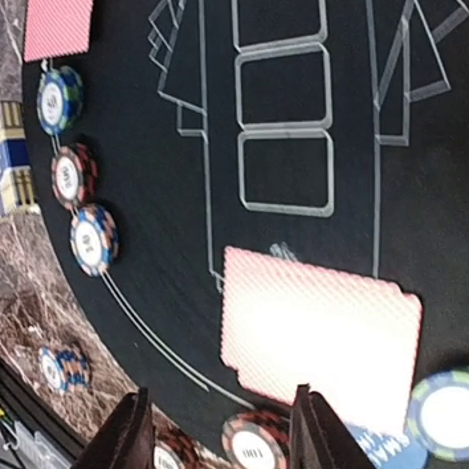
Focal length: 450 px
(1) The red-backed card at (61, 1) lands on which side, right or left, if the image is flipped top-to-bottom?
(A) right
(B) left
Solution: B
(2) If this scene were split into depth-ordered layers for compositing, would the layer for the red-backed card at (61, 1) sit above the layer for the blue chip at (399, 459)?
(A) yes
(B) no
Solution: B
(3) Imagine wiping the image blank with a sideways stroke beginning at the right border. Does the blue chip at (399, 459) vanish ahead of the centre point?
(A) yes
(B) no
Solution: A
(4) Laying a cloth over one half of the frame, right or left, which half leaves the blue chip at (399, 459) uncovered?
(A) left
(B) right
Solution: A
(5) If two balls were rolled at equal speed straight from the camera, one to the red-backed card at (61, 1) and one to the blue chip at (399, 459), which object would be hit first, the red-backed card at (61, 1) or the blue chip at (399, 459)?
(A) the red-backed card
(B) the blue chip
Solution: B
